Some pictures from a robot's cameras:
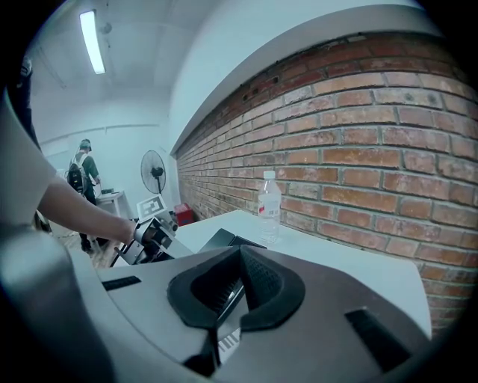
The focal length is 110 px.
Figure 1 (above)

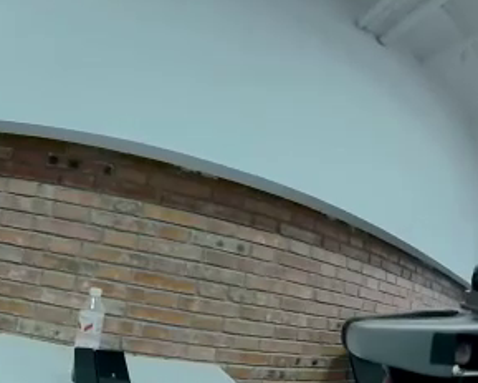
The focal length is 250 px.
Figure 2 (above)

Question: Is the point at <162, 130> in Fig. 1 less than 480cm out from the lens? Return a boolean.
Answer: True

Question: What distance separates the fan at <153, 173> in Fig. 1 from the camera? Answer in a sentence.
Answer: Its depth is about 171.3cm.

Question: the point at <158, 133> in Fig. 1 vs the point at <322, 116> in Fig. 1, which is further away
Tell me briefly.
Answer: Farther: the point at <158, 133> in Fig. 1

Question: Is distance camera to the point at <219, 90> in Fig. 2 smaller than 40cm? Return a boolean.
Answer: False

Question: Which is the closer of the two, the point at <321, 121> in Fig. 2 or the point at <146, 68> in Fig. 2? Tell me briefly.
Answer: The point at <146, 68> in Fig. 2, it seems.

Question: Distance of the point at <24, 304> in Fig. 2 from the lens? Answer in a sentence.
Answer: The depth is 52.7cm.

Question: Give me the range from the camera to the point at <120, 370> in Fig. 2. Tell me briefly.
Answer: 38.0cm or so.

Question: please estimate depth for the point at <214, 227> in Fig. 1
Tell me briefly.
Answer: Roughly 46.7cm from the viewpoint.

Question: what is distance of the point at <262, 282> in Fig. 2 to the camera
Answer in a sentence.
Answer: The camera is 97.2cm from the point at <262, 282> in Fig. 2.

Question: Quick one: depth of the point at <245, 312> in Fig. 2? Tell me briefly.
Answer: Close to 90.6cm.

